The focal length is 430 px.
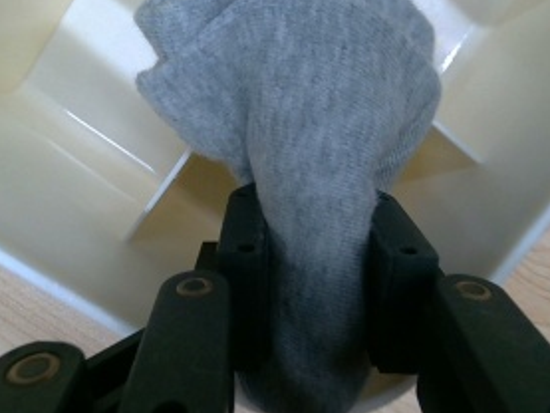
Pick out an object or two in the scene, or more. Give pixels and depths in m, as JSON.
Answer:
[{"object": "loose bulk", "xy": [290, 78], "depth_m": 0.079}, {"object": "grey sock", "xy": [300, 118], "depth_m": 0.078}]

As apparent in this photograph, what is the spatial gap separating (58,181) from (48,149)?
0.016 meters

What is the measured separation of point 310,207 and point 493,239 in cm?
3.6

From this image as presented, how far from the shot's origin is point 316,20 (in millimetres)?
78

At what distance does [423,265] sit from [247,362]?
3.6 cm

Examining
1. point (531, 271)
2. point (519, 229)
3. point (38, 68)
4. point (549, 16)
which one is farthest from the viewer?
point (531, 271)

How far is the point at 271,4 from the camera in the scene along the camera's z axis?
0.079 m

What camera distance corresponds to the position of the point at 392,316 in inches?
2.91

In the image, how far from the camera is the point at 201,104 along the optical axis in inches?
3.49

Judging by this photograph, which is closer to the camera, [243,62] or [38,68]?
[243,62]

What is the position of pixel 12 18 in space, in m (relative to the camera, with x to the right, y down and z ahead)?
(-0.068, -0.049, 0.111)

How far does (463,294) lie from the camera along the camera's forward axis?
6.7 cm

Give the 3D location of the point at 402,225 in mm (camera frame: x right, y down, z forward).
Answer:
(24, 4, 81)

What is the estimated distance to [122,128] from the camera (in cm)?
14.0

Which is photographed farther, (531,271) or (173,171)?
(531,271)

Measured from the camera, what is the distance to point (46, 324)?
15.5 centimetres

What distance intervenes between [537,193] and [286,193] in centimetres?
4.7

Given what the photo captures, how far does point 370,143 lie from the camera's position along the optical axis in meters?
0.079
